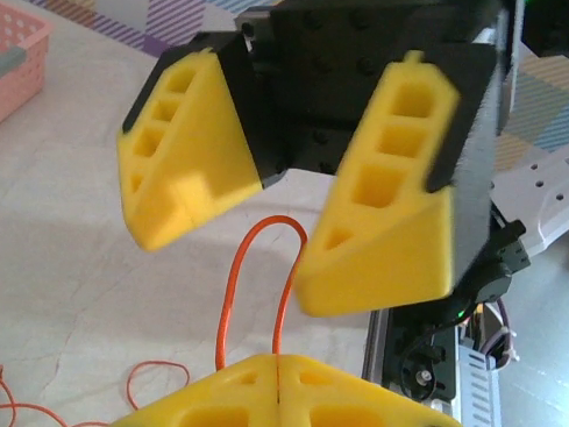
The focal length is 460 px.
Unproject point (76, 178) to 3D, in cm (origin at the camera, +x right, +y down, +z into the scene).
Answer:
(-21.3, -3.6, 46.2)

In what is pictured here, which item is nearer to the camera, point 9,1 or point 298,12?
point 298,12

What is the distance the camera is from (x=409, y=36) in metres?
0.115

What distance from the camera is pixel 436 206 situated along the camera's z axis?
3.58 inches

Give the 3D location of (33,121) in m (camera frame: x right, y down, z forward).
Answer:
(-0.278, -0.102, 0.494)

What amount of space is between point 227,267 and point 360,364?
15.5 centimetres

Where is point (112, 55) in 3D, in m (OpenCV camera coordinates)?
(-0.239, -0.220, 0.624)

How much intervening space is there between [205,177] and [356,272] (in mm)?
71

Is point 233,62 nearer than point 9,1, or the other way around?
point 233,62

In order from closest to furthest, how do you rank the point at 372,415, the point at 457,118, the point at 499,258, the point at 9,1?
the point at 372,415 → the point at 457,118 → the point at 499,258 → the point at 9,1

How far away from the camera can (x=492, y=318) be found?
1.680 ft

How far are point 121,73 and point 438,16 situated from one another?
1.871 feet

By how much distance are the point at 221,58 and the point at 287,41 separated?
24mm

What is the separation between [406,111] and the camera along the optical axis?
110 millimetres

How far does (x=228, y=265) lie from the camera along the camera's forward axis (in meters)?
0.450

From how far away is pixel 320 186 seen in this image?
57.8 cm

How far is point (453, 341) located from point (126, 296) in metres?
0.321

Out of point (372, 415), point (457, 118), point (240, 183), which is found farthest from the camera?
point (240, 183)

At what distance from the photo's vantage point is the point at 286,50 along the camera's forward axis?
156 mm

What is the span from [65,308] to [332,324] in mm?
238

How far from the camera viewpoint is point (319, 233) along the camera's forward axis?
0.327 feet

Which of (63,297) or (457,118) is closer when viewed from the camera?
(457,118)

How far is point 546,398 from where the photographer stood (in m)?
0.465
